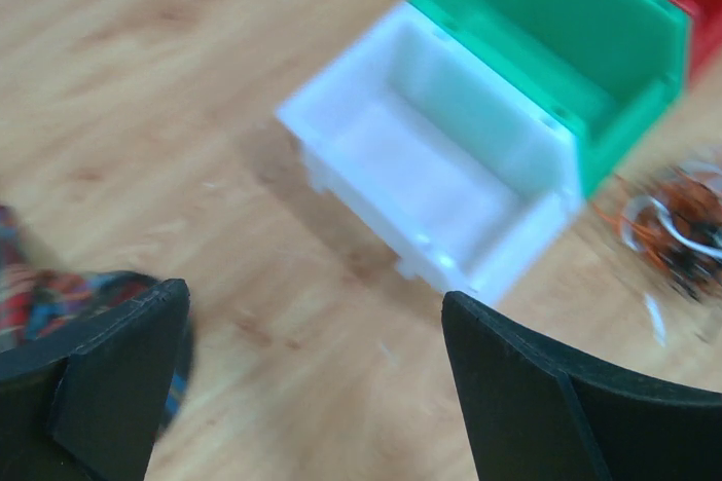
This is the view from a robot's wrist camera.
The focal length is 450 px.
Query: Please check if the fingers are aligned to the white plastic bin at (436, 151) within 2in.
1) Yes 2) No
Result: 2
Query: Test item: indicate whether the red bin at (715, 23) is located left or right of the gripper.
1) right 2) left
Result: 1
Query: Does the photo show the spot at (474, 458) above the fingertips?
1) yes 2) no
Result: 2
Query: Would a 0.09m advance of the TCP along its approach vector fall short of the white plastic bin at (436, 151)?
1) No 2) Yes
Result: 2
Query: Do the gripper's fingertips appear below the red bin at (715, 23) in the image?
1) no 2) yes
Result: 2
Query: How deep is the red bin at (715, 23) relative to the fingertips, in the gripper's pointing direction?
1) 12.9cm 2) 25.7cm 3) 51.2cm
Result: 2
